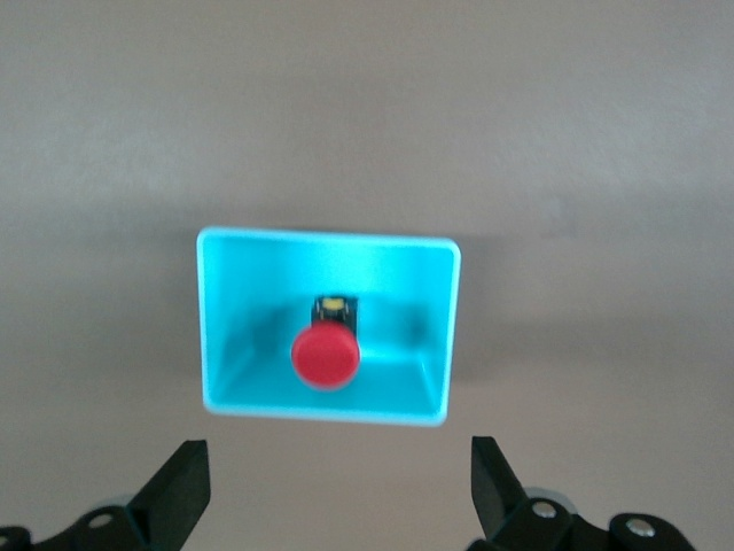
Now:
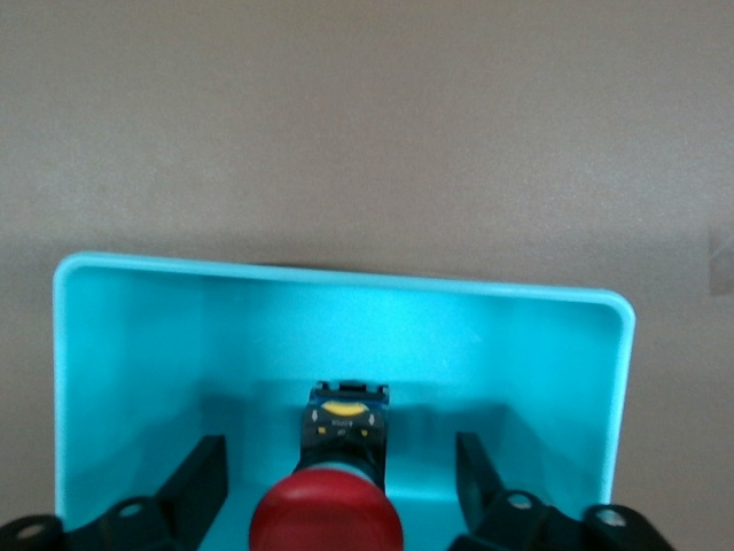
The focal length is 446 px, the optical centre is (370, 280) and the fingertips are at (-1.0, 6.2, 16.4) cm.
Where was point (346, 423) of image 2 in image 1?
[332, 308]
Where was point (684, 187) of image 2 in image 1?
[524, 179]
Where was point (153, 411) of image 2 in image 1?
[234, 309]
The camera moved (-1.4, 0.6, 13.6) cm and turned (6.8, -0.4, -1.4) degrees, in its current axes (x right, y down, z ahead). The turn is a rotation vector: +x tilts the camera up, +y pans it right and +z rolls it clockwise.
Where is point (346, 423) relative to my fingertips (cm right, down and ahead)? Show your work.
In image 1: (332, 308)
Lens distortion: small
Corrected for the turn = (332, 308) rotated by (-6.8, 0.4, 1.4) degrees = (333, 361)
Disparity in y = 361 - 423 = -62 px
Pixels from centre = 361 - 280 = 81 px
Depth = (focal length * move down - pixels from centre * move ahead) / disparity = (446 * 0.6 - 81 * 13.6) / (-62) = (267.6 - 1101.6) / (-62) = -834 / (-62) = 13.5 cm
Right of the camera = (x - centre x) * depth / focal length = (346 - 370) * 13.5 / 446 = -0.7 cm
Down from the camera = (y - centre y) * depth / focal length = (423 - 280) * 13.5 / 446 = 4.3 cm
From the fingertips = (right, down, depth) - fingertips = (-0.7, 4.3, 13.5) - (-1.0, 6.2, 16.4) = (0.3, -1.9, -2.9) cm
Is that point where the fingertips would close? no
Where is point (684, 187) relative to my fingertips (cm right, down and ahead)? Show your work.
In image 1: (524, 179)
Lens distortion: small
Corrected for the turn = (524, 179) rotated by (-6.8, 0.4, 1.4) degrees = (526, 237)
Disparity in x = 526 - 684 = -158 px
Pixels from centre = 526 - 370 = 156 px
Depth = (focal length * move right - pixels from centre * move ahead) / disparity = (446 * (-1.4) - 156 * 13.6) / (-158) = (-624.4 - 2121.6) / (-158) = -2746 / (-158) = 17.4 cm
Right of the camera = (x - centre x) * depth / focal length = (684 - 370) * 17.4 / 446 = 12.3 cm
Down from the camera = (y - centre y) * depth / focal length = (187 - 280) * 17.4 / 446 = -3.6 cm
From the fingertips = (right, down, depth) - fingertips = (12.3, -3.6, 17.4) - (-1.0, 6.2, 16.4) = (13.3, -9.8, 1.0) cm
Is that point where the fingertips would close? no
